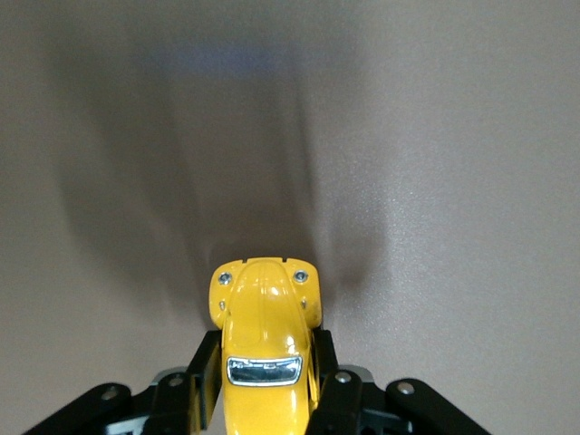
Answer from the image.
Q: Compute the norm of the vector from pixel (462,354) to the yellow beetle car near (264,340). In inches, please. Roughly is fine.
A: 4 inches
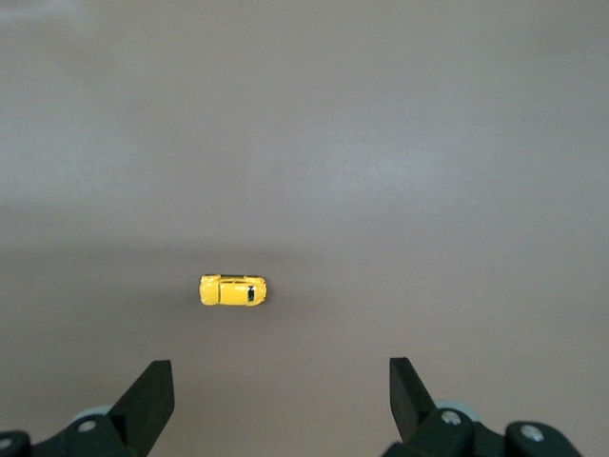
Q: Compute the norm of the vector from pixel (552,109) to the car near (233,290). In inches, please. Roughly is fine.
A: 22 inches
